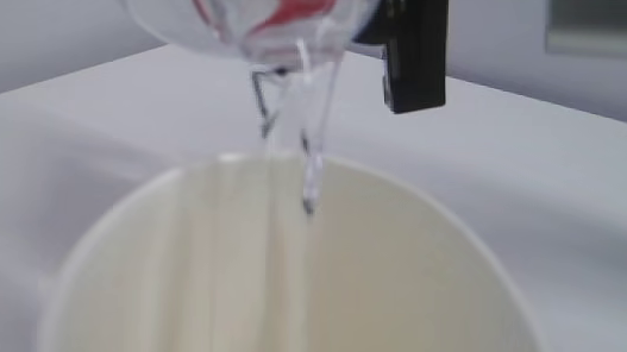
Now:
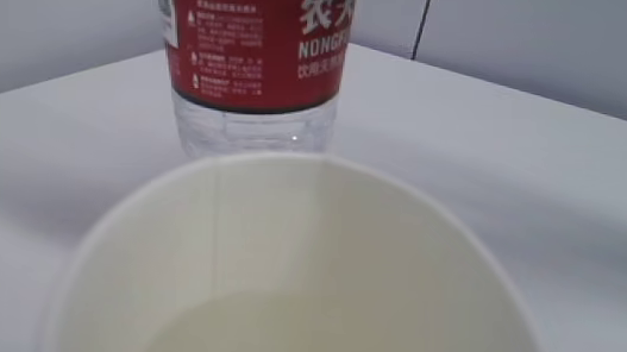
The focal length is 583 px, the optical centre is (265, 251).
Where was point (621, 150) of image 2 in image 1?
[588, 141]
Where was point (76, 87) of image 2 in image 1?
[44, 91]
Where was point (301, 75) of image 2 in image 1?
moved
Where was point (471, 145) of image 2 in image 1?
[441, 140]
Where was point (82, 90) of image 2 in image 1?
[50, 95]
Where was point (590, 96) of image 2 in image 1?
[557, 89]
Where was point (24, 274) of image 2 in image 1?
out of view
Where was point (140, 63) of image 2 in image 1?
[110, 66]
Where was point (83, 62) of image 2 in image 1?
[51, 66]
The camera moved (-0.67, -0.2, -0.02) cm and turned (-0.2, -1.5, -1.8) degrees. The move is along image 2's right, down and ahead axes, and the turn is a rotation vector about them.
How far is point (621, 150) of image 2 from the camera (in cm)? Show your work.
Same point in image 1: (588, 141)
Lens distortion: small
Without the rotation = (588, 141) rotated by (0.2, 1.5, 1.8) degrees = (612, 148)
Disparity in x = 612 - 621 = -9 px, too small to triangulate
Depth ≈ 47.3 cm
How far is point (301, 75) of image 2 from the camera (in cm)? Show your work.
Same point in image 1: it moved, so can't triangulate
Depth ≈ 20.0 cm
